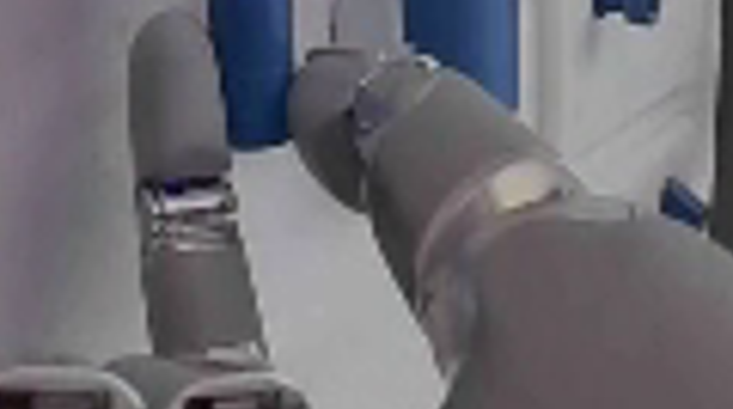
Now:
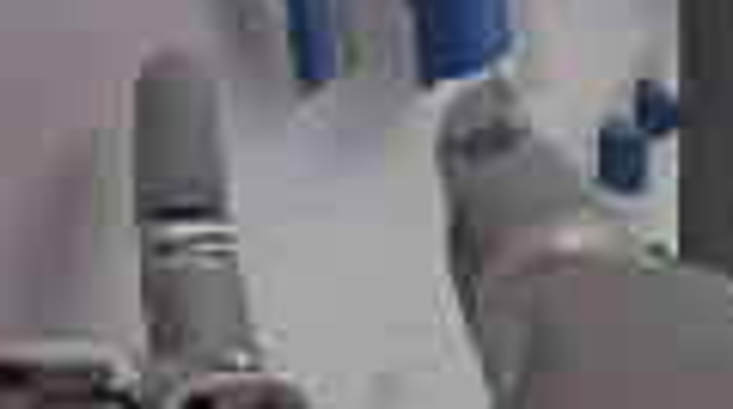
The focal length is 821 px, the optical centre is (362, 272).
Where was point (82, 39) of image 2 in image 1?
[40, 14]
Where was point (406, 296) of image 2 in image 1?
[388, 362]
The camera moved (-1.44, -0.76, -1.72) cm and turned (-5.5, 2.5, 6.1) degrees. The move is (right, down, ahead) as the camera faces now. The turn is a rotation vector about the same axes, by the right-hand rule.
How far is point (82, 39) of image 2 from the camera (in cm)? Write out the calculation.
Match in image 1: (40, 14)
Lens distortion: too large to triangulate
Depth ≈ 14.7 cm
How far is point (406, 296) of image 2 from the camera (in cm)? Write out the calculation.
Match in image 1: (388, 362)
Lens distortion: too large to triangulate
Depth ≈ 24.0 cm
